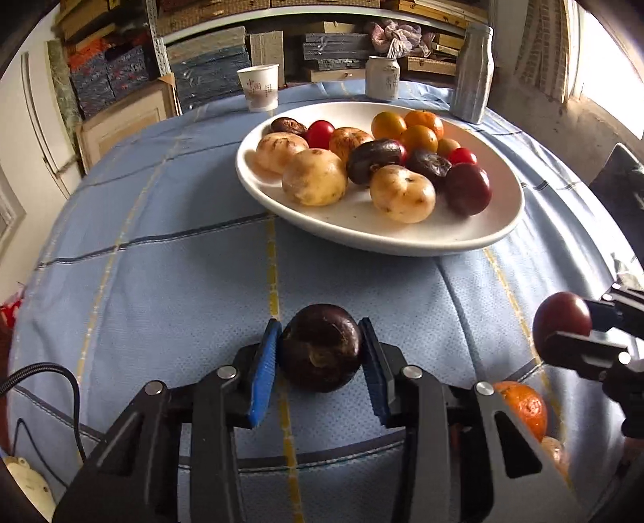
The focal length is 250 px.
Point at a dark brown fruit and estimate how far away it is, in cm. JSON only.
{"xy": [321, 352], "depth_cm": 9.9}
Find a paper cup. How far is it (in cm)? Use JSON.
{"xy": [259, 87], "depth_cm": 32.4}
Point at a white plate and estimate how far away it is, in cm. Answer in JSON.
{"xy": [463, 232], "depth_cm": 15.5}
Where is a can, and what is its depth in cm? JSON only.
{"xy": [382, 77], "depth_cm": 34.0}
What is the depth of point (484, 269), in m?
0.148
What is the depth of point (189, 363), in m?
0.118
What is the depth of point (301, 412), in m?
0.104
